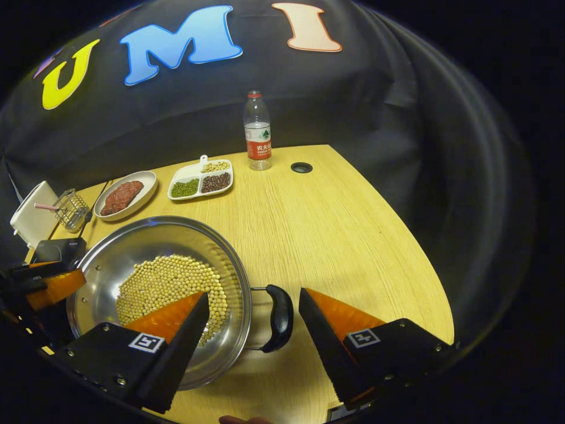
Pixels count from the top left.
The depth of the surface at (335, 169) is 46.4 cm.
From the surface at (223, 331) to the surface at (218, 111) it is 56.6 cm.
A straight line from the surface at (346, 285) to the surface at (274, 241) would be 13.4 cm long.
